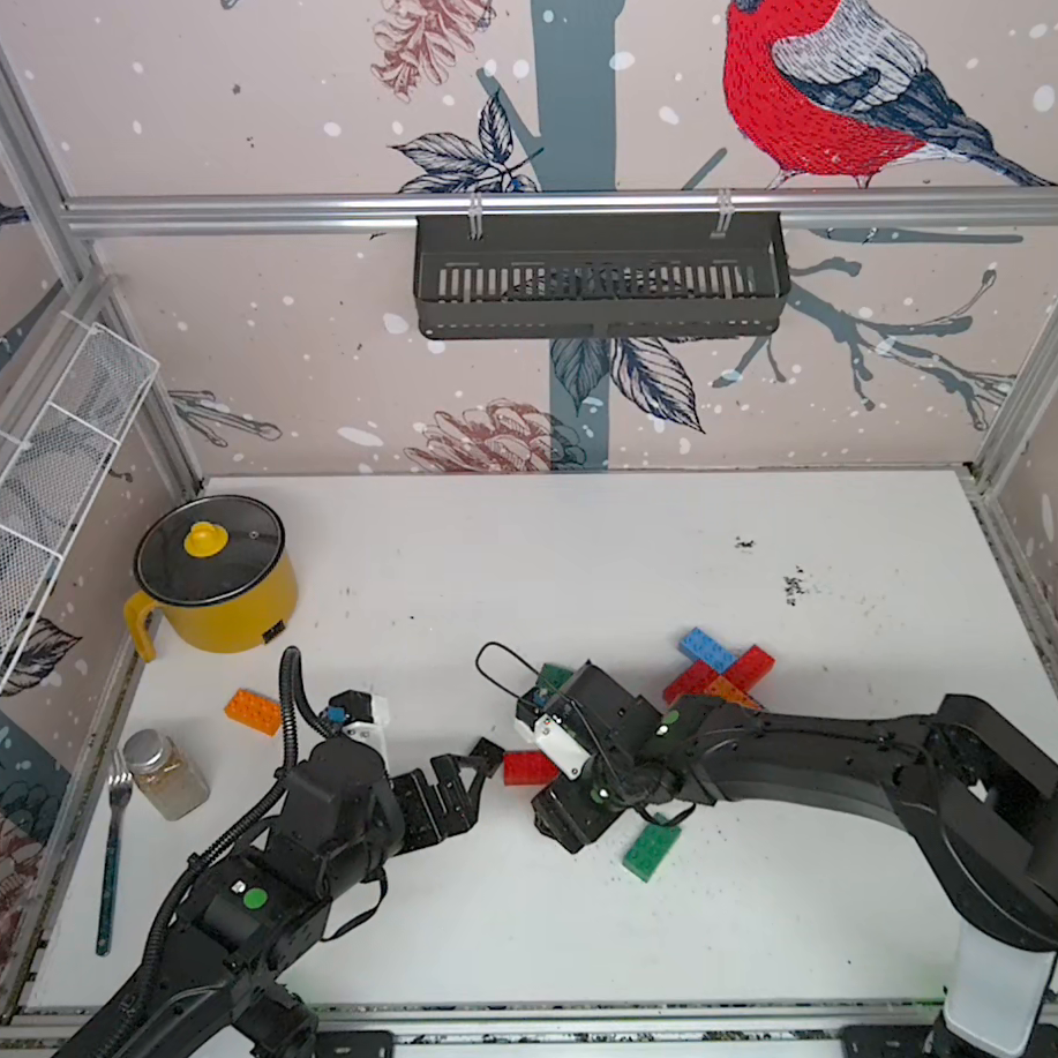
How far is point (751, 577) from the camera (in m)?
1.13
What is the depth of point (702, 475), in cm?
126.1
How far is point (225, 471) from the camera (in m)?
1.26
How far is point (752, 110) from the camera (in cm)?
89.6
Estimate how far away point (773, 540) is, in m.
1.16
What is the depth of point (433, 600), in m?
1.09
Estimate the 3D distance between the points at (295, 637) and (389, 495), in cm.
26.4
